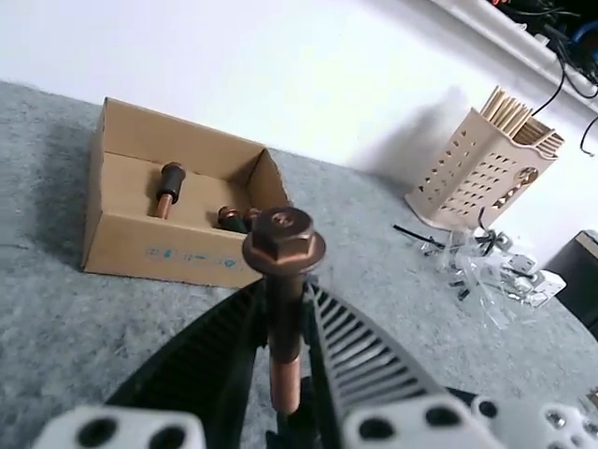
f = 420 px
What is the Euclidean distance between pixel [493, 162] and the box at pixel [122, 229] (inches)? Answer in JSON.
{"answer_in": 18.8}
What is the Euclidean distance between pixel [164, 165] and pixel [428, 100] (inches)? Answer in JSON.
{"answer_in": 15.6}
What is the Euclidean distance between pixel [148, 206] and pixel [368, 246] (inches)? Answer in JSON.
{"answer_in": 9.5}
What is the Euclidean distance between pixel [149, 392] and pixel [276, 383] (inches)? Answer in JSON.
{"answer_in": 2.2}
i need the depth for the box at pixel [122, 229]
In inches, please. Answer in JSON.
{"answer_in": 9.9}
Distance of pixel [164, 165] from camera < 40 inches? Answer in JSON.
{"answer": true}
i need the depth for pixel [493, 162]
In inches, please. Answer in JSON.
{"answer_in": 21.8}
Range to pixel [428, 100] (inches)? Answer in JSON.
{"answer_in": 23.4}
